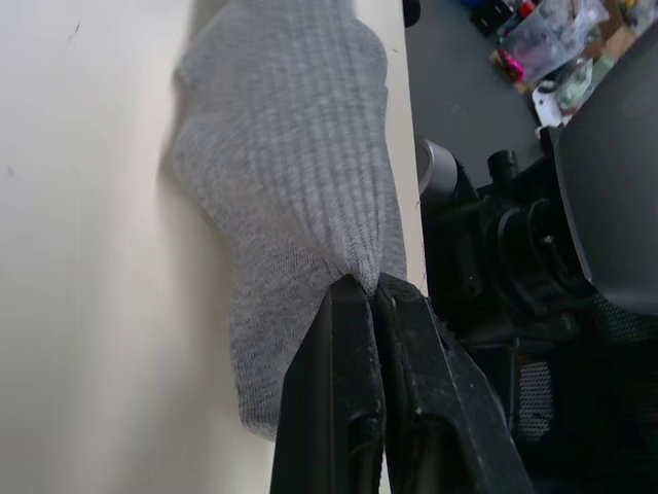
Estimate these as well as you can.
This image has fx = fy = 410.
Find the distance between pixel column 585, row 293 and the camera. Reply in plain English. The camera is 238 millimeters from pixel column 585, row 293.
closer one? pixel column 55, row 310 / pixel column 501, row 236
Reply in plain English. Pixel column 55, row 310 is nearer the lens.
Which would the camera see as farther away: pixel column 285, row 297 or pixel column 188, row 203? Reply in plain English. Looks like pixel column 188, row 203.
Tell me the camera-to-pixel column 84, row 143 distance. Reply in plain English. About 138 millimeters from the camera.
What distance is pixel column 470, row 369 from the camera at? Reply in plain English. I'd say 65 millimeters.
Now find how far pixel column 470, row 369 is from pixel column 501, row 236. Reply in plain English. The distance is about 218 millimeters.
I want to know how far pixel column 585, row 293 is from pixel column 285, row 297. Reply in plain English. I get 210 millimeters.
